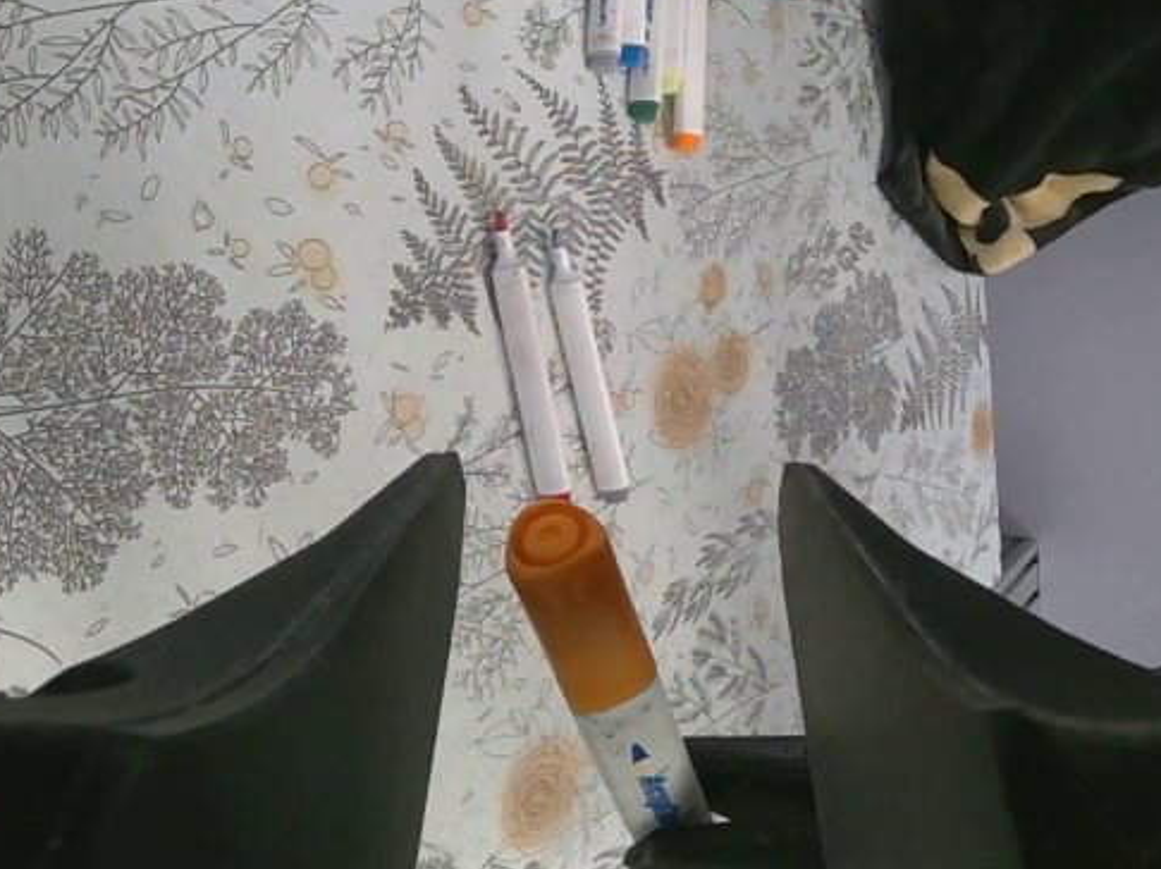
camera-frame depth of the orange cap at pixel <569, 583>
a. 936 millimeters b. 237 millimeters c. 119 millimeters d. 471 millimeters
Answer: c
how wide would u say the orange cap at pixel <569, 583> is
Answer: 12 millimeters
